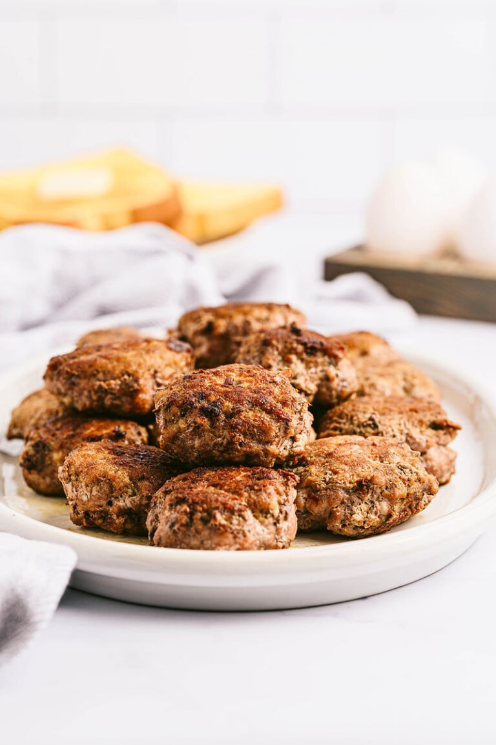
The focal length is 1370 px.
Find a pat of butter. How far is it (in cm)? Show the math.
Location: (74, 184)
Edge pixels: (37, 188), (112, 179)
Size in pixels = sqrt((112 - 37)**2 + (188 - 179)**2) = 76 px
Actual size ~ 4.9 cm
Distance from the camera = focal length * actual size / size in pixels = 1370 * 4.9 / 76 = 88.3 cm
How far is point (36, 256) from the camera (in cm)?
75.0
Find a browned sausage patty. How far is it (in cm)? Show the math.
Location: (232, 418)
Edge pixels: (156, 416), (311, 418)
Size in pixels = sqrt((311 - 156)**2 + (418 - 416)**2) = 155 px
Actual size ~ 5.8 cm
Distance from the camera = focal length * actual size / size in pixels = 1370 * 5.8 / 155 = 51.3 cm
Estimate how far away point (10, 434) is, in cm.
59.1
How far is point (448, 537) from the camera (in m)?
0.50
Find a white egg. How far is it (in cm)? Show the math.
Location: (408, 212)
Edge pixels: (394, 252), (423, 163)
Size in pixels = sqrt((423 - 394)**2 + (252 - 163)**2) = 94 px
Actual size ~ 5.7 cm
Distance from the camera = focal length * actual size / size in pixels = 1370 * 5.7 / 94 = 83.1 cm
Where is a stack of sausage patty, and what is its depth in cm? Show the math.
Location: (234, 430)
Edge pixels: (11, 430), (454, 434)
Size in pixels = sqrt((454 - 11)**2 + (434 - 430)**2) = 443 px
Actual size ~ 17.2 cm
Distance from the camera = focal length * actual size / size in pixels = 1370 * 17.2 / 443 = 53.2 cm
